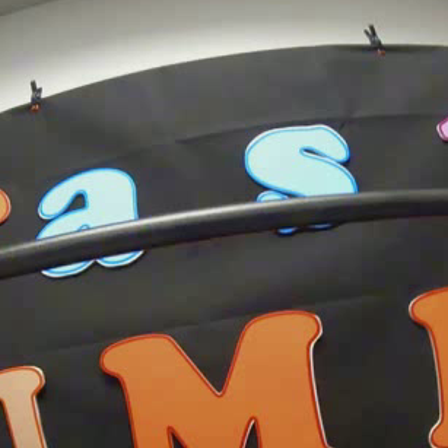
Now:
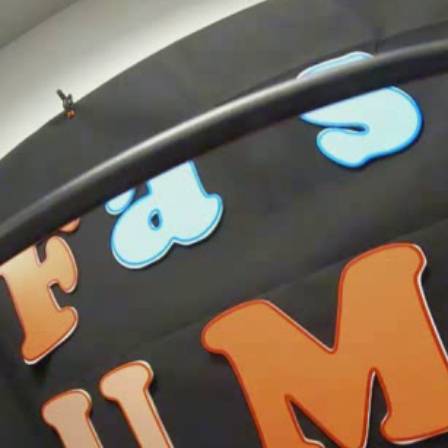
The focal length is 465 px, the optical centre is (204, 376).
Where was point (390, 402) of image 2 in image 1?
out of view
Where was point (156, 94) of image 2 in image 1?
[125, 114]
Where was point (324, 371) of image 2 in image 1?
[208, 411]
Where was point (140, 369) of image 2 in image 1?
[32, 375]
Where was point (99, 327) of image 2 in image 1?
[0, 325]
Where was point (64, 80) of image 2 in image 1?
[39, 72]
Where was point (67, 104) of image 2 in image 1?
[35, 97]
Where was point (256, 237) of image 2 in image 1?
[173, 276]
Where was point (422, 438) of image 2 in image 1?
out of view
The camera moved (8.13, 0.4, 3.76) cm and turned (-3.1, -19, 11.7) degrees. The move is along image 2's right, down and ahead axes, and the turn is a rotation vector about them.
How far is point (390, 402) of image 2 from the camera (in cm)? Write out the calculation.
Match in image 1: out of view, so can't triangulate
Depth ~ 66.7 cm
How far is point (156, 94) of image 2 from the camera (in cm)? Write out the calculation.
Match in image 1: (125, 114)
Lens distortion: too large to triangulate
Depth ~ 83.5 cm
